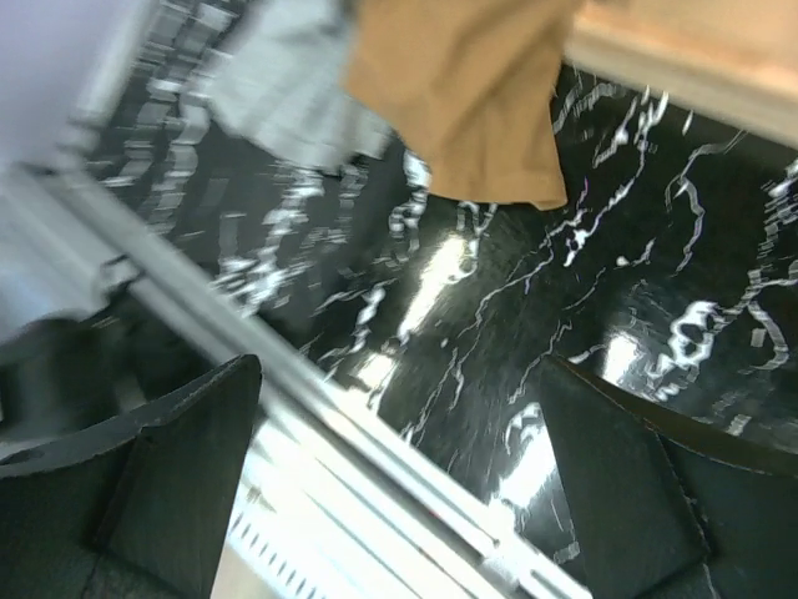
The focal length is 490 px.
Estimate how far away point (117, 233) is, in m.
0.467
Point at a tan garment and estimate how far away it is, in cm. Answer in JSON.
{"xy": [461, 74], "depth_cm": 29.0}
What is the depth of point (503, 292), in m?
0.347
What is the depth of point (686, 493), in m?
0.072
